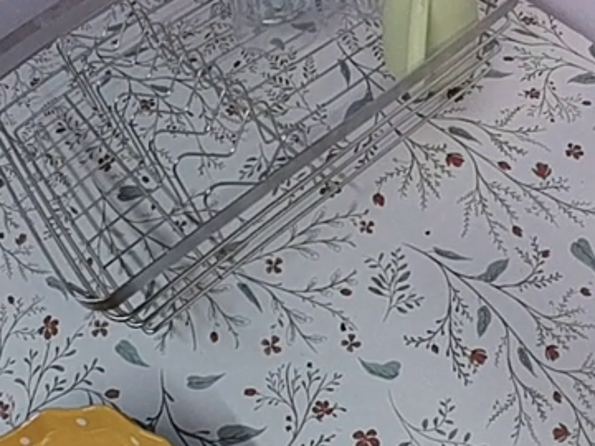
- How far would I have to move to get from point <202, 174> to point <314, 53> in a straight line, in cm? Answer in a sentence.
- They're about 17.1 cm apart.
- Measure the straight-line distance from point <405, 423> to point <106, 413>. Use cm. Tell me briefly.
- 18.7 cm
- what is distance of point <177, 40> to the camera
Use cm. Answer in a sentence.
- I'd estimate 57.4 cm.
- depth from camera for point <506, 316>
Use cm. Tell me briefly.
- Looks like 37.3 cm.
